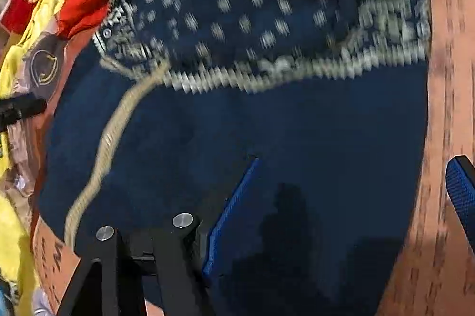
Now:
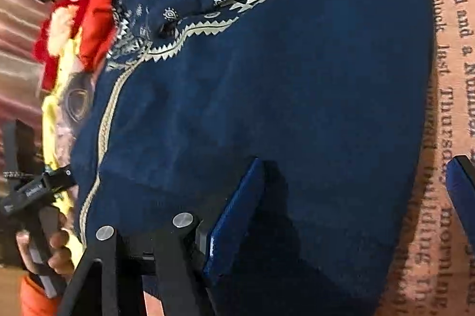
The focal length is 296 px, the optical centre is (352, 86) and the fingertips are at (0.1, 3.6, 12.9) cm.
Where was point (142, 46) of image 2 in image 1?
[151, 57]
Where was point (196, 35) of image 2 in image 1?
[227, 84]
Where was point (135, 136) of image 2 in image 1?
[148, 161]
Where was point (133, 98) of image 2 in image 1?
[147, 121]
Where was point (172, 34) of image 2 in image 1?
[196, 65]
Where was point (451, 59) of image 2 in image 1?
[433, 165]
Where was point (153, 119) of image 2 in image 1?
[171, 151]
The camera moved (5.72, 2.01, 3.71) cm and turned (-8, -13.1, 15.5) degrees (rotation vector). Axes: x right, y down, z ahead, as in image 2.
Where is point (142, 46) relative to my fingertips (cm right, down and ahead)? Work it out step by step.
Match in image 1: (151, 57)
Lens distortion: too large to triangulate
Depth by eye ≈ 21.2 cm
Right of the camera ≈ -18.7 cm
Down from the camera ≈ -3.5 cm
From the fingertips = (right, down, depth) - fingertips = (-18.7, -3.5, 21.2) - (0.1, 3.6, 12.9) = (-18.8, -7.1, 8.3) cm
Is that point where the fingertips would close? no
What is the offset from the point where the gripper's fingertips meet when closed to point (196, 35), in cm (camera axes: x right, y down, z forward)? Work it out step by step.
Match in image 1: (227, 84)
Lens distortion: too large to triangulate
Depth by eye ≈ 17.0 cm
Right of the camera ≈ -10.1 cm
Down from the camera ≈ -3.3 cm
From the fingertips = (right, down, depth) - fingertips = (-10.1, -3.3, 17.0) - (0.1, 3.6, 12.9) = (-10.2, -6.9, 4.1) cm
Is that point where the fingertips would close? no
